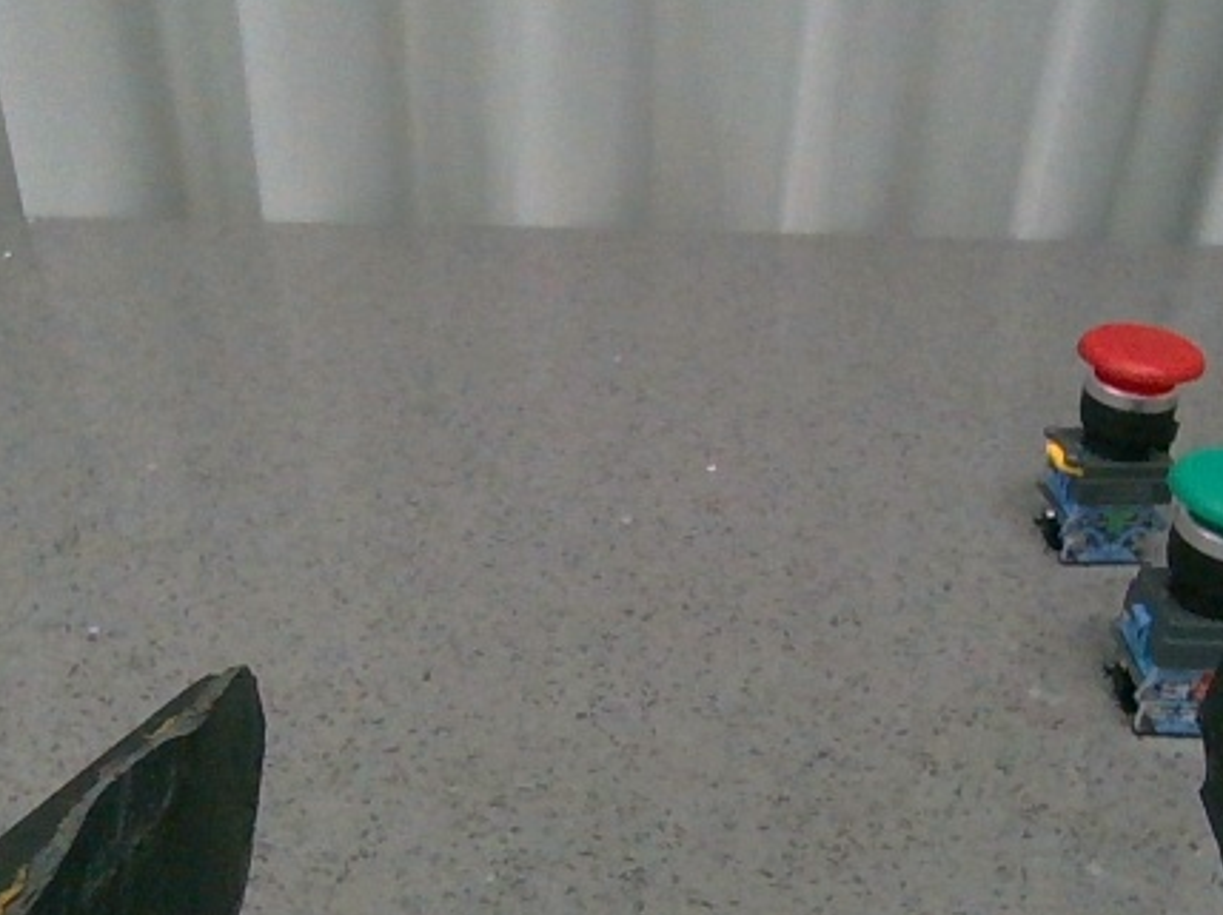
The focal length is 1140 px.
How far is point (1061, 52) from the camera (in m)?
0.638
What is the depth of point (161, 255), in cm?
64.9
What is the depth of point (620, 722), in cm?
31.5
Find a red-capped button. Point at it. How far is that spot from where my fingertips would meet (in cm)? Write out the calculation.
Where the fingertips would meet: pixel (709, 695), depth ≈ 10.2 cm
Red-capped button: pixel (1144, 360), depth ≈ 35.6 cm
Ahead = object depth − fingertip depth = 35.6 − 10.2 = 25.4 cm
Right of the fingertips ≈ 15.9 cm
Down from the fingertips ≈ -5.1 cm
Total distance = √(ahead² + right² + down²) = √(25.4² + 15.9² + (-5.1)²) = 30.4 cm
